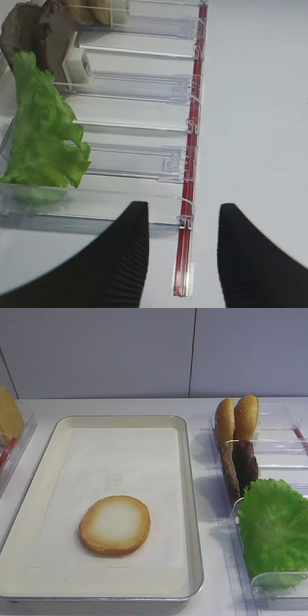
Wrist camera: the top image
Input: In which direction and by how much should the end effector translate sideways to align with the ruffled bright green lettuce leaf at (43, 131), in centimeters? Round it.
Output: 11 to the left
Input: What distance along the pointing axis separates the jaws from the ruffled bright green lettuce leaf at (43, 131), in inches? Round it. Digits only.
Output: 6
